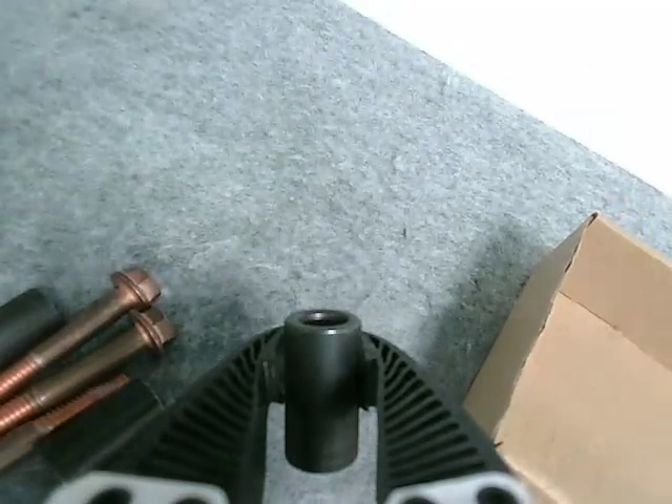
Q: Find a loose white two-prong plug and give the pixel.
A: not in view
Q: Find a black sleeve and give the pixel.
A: (322,387)
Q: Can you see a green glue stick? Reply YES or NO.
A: NO
